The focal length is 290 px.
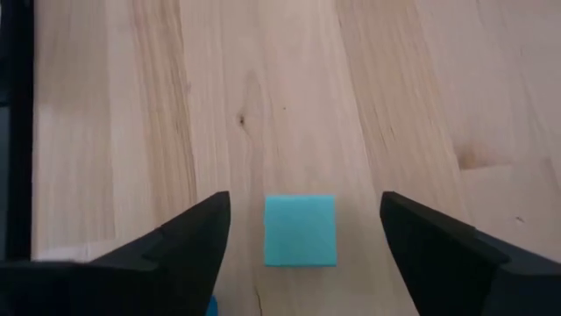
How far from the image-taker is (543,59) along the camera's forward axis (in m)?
0.16

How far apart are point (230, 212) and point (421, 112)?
115 millimetres

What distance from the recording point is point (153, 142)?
15.6cm

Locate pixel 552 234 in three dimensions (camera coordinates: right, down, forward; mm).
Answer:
(136, 39, 140)

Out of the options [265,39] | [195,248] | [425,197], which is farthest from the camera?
[265,39]

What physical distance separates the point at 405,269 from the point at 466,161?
89 millimetres

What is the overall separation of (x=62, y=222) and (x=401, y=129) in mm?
189

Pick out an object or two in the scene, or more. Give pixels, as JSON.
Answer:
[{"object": "light cyan cube", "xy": [299, 230]}]

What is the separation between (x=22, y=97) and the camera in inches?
6.42

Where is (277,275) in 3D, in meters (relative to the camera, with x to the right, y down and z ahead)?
(-0.001, 0.060, 0.141)

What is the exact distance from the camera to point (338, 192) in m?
0.15

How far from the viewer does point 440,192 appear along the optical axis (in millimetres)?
146

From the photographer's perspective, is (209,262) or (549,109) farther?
(549,109)

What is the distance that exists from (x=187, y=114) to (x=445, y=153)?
0.465ft

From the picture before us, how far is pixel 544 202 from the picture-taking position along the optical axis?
14.3cm

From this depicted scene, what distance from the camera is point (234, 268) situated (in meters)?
0.14

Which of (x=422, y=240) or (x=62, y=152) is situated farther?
(x=62, y=152)

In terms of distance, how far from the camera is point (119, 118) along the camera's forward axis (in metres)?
0.16
